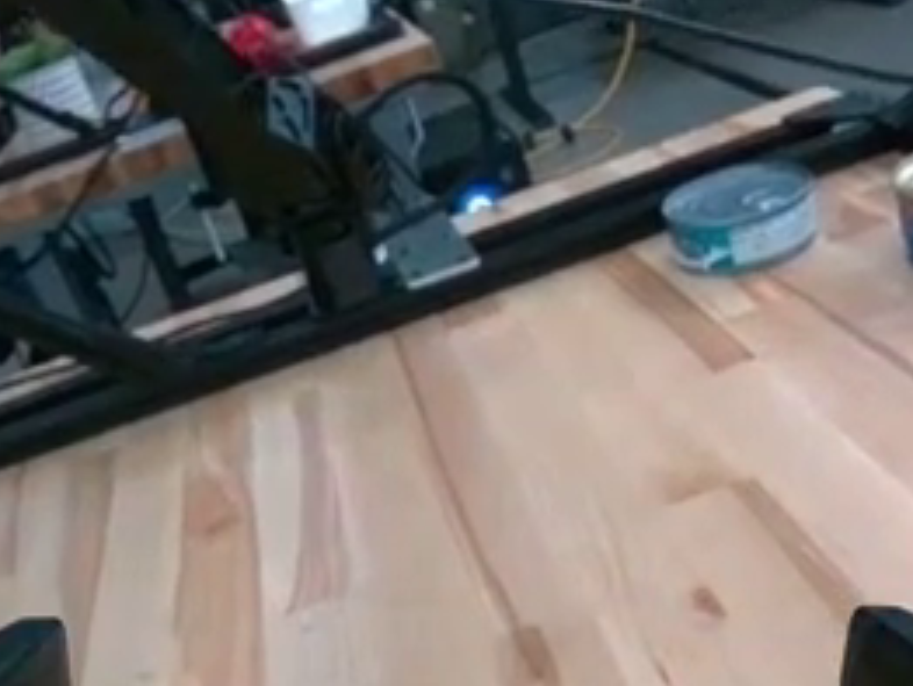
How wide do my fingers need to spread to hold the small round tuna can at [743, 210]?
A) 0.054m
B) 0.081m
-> B
